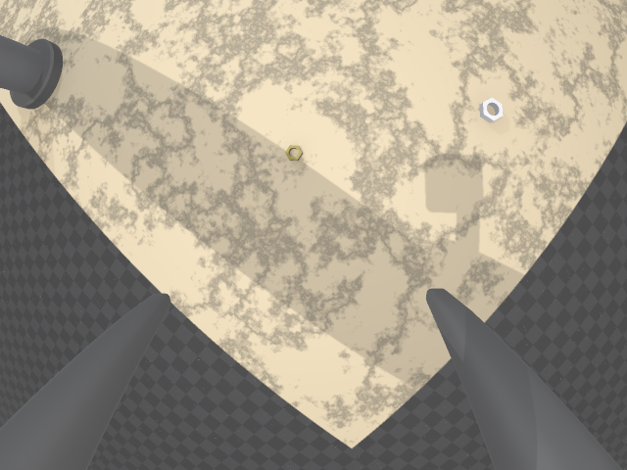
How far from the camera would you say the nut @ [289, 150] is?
31.0 centimeters.

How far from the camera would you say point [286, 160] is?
31.7 centimeters.

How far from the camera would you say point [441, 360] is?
31.9 centimeters.

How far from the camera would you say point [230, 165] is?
32.2 centimeters.

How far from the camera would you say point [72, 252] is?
108.8 centimeters.

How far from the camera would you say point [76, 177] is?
34.1 centimeters.

